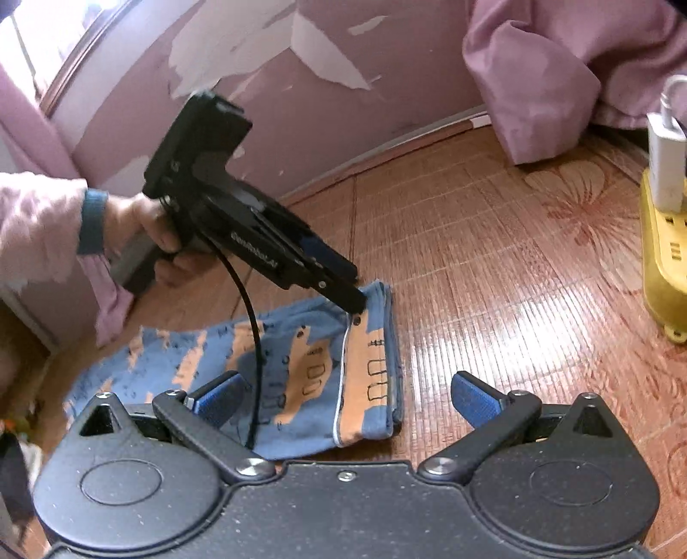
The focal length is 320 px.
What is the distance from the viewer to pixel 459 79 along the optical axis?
1.454ft

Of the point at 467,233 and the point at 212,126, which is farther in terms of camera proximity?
the point at 467,233

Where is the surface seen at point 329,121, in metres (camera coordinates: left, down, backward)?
(0.041, -0.316, -0.518)

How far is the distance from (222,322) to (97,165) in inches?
24.32

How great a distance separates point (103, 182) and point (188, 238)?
2.198 ft

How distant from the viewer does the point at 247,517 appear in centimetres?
4.2

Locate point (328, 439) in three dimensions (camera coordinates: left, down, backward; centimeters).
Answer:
(1.4, 8.3, -18.4)

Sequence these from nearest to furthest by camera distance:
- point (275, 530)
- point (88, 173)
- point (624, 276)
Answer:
point (275, 530), point (624, 276), point (88, 173)

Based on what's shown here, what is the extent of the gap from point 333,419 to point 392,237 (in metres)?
0.203

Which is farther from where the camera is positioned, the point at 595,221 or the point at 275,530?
the point at 595,221

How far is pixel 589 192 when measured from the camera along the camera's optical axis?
23.2 centimetres

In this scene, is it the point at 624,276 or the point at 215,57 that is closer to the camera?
the point at 624,276

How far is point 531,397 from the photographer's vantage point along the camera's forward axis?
0.088 m

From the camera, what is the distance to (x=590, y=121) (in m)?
0.266

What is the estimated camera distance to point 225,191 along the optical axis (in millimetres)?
214

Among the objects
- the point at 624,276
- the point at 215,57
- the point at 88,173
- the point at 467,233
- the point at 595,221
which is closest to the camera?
the point at 624,276

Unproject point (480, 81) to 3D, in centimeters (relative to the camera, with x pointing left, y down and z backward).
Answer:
(-14.8, -25.2, -29.4)

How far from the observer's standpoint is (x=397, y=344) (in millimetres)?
227

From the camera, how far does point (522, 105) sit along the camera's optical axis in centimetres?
26.9

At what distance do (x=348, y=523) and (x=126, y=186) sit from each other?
842 millimetres

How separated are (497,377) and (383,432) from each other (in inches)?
2.93

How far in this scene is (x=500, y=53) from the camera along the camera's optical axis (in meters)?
0.257

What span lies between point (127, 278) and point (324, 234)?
0.802 ft
